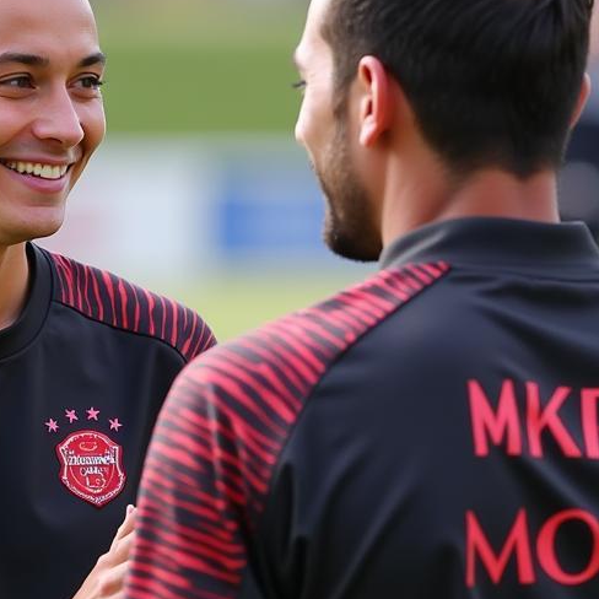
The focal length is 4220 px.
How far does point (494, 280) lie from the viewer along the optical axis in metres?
4.08

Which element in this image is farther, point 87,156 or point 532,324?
point 87,156

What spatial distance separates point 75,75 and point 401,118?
6.91ft

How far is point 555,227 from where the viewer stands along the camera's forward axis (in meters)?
4.17

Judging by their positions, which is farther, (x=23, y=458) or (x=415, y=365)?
(x=23, y=458)

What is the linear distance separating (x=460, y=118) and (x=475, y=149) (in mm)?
60

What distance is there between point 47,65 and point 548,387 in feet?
7.34

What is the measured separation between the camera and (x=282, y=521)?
3.87 metres

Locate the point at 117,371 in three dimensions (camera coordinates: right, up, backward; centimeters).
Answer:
(-27, -11, -624)

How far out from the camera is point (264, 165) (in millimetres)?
46253

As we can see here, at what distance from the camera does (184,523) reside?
153 inches

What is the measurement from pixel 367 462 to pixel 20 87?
2306 mm

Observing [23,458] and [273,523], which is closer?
[273,523]

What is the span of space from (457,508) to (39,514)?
2.08 m

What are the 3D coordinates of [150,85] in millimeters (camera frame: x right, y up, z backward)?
(-2616, 3755, -74049)

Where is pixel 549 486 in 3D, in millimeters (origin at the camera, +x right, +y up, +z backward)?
(234, -175, -3952)

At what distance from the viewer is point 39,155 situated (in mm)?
6132

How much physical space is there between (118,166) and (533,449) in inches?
1586

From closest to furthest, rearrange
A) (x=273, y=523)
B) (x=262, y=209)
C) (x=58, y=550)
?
(x=273, y=523), (x=58, y=550), (x=262, y=209)

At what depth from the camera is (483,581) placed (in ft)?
12.8

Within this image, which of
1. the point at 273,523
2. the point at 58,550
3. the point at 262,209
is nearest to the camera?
the point at 273,523

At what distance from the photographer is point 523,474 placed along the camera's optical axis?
3.95m

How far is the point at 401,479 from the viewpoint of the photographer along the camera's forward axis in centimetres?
388
